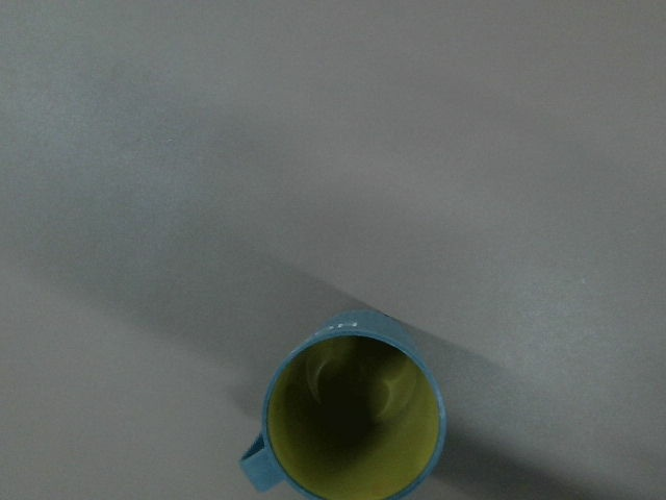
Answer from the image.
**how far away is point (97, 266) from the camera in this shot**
About 12.9 in.

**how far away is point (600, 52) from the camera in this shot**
About 11.7 in.

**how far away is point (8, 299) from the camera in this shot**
About 13.1 in.

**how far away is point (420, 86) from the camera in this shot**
About 12.1 in.

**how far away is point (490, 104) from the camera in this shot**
About 12.0 in.

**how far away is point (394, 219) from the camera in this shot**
About 12.2 in.

